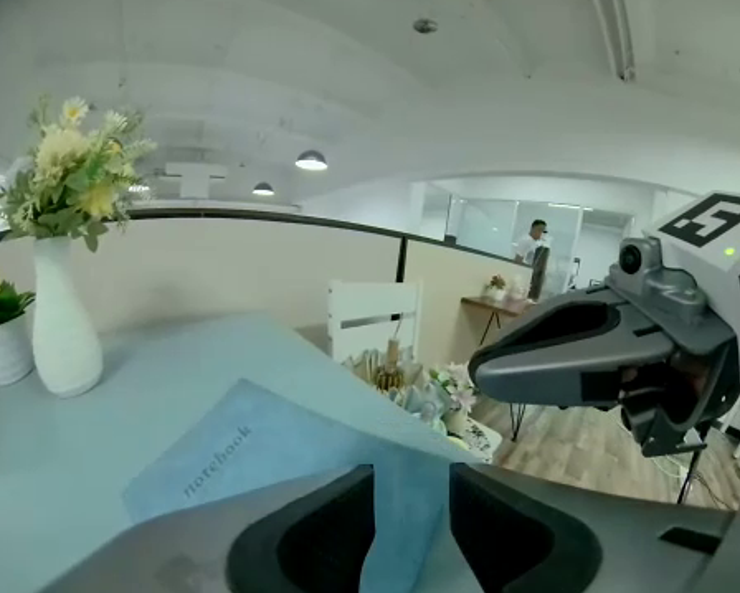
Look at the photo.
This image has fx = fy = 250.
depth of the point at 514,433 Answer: 1.16 m
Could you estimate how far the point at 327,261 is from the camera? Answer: 0.81 m
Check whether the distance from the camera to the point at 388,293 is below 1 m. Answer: yes
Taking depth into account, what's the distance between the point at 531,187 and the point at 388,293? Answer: 4.25 m
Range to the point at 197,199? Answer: 4.62 m
